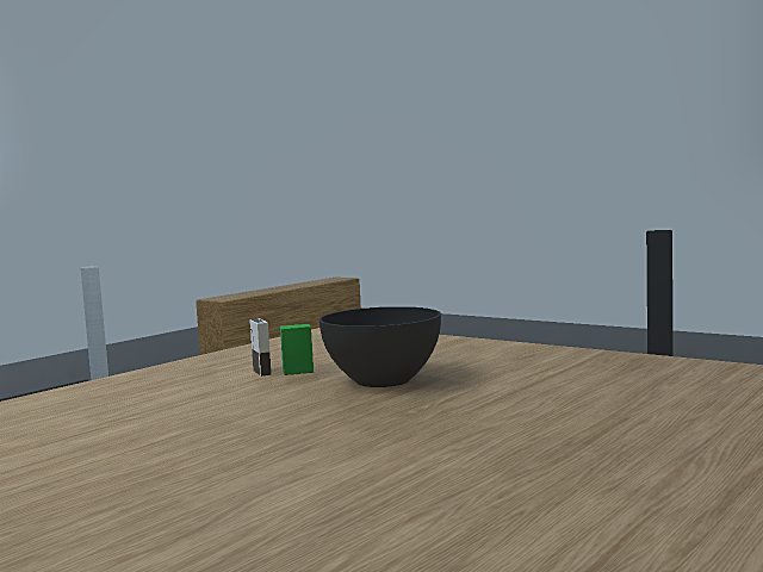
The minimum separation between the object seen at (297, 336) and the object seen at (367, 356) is 0.038 m.
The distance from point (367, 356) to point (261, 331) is 0.188 m.
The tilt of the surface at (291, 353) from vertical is 0°.
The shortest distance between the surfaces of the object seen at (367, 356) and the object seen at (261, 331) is 0.085 m.
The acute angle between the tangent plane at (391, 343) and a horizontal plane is 77°.
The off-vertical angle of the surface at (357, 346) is 14°.
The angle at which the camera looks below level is 7°.
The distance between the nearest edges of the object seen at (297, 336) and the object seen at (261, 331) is 0.016 m.
